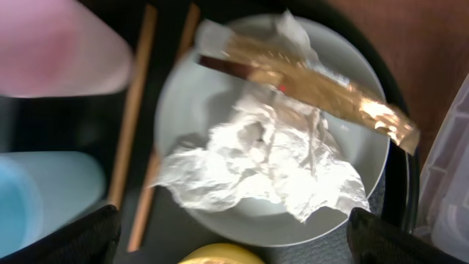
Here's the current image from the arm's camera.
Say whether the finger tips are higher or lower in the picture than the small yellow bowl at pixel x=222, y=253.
Higher.

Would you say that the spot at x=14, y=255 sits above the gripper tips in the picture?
No.

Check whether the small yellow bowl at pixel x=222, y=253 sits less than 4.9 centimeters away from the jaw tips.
No.

